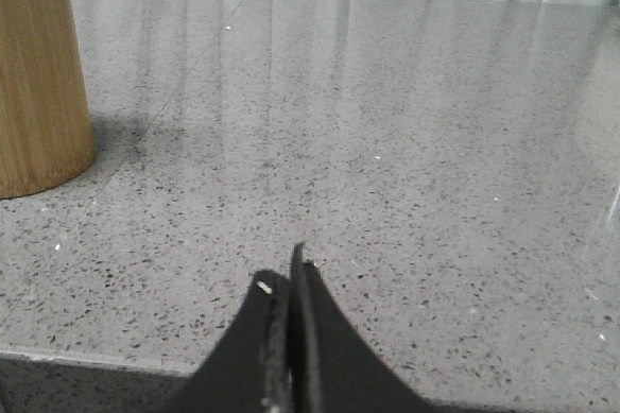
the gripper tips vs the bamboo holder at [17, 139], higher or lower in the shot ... lower
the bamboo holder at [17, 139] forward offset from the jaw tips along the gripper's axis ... 14.5 centimeters
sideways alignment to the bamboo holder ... 13.0 centimeters to the left
